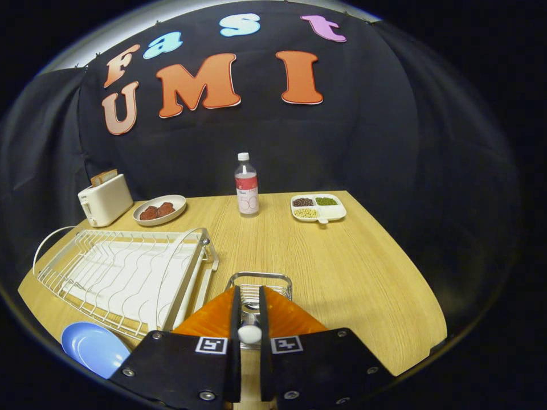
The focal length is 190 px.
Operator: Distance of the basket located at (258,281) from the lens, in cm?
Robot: 28.5cm.
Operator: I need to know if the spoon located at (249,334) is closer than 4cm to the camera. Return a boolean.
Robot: False
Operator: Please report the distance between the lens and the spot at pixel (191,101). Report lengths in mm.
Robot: 549mm.
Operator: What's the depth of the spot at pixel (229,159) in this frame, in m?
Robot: 0.662m.
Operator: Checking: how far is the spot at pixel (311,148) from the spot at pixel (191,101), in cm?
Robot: 49.4cm.
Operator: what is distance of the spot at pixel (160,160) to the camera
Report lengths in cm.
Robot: 66.5cm.
